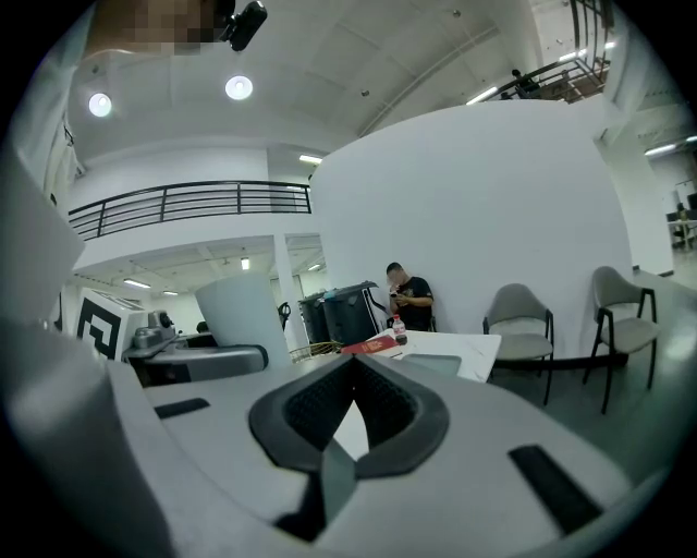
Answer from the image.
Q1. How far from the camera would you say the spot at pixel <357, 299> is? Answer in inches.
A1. 68.4 inches.

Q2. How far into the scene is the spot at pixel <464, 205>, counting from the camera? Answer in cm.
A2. 120.4 centimetres.

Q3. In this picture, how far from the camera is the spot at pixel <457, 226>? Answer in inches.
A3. 50.9 inches.

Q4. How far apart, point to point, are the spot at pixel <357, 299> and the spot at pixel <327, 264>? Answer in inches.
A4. 65.4 inches.

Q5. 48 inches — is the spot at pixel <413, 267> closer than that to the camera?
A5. No.

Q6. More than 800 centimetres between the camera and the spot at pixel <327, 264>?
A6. No.

